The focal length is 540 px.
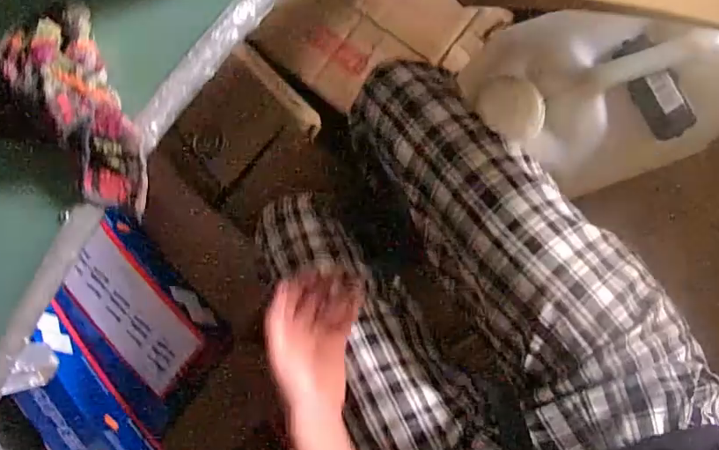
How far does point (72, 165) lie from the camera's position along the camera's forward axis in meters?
0.371

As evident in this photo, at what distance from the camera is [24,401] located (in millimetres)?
690

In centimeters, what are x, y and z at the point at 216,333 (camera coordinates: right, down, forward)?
(-20.1, 15.2, 72.9)

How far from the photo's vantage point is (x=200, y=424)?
714 millimetres

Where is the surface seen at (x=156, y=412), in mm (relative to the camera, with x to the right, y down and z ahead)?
(-298, 272, 711)

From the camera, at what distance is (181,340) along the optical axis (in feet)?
2.356

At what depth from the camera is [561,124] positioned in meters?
0.500

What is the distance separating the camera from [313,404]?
1.382ft

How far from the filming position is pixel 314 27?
2.589 ft

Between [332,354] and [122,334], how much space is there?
1.357 ft

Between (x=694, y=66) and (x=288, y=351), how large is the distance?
45.2 cm

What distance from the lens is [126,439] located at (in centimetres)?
68.2

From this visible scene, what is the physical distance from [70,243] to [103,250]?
33.8 centimetres

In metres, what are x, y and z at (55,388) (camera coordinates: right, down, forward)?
(-0.453, 0.248, 0.680)

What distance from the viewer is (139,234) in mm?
724
